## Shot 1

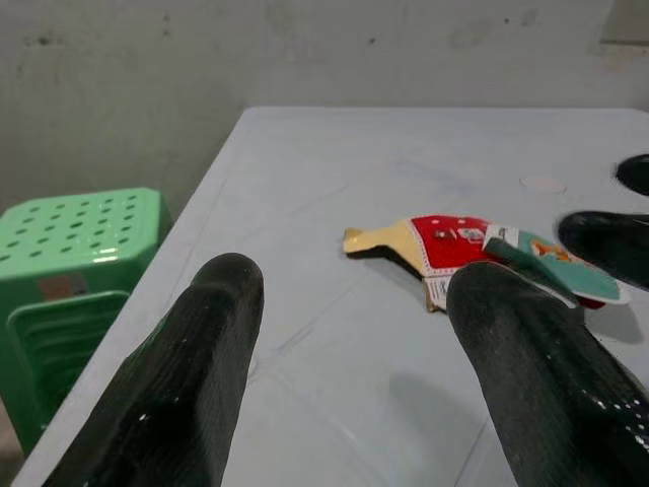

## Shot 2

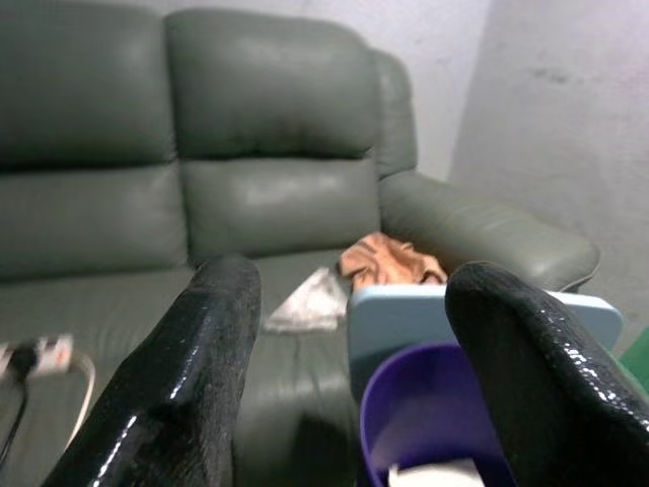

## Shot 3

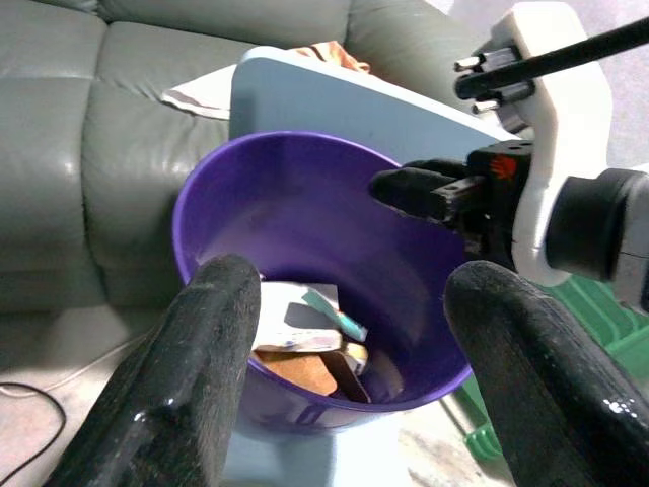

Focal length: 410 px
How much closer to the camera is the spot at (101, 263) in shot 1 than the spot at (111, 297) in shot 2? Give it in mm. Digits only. 238
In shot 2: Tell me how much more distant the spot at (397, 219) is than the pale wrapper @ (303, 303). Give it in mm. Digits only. 259
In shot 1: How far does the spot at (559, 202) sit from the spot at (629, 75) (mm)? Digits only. 681
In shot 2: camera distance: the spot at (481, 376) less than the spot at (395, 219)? yes
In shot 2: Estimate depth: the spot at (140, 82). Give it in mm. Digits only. 878
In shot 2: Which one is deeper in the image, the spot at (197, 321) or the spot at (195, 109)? spot at (195, 109)
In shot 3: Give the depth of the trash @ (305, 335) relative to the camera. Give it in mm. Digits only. 485
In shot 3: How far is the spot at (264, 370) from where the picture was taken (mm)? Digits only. 256
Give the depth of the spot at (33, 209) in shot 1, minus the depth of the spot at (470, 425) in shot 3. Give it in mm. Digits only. -206
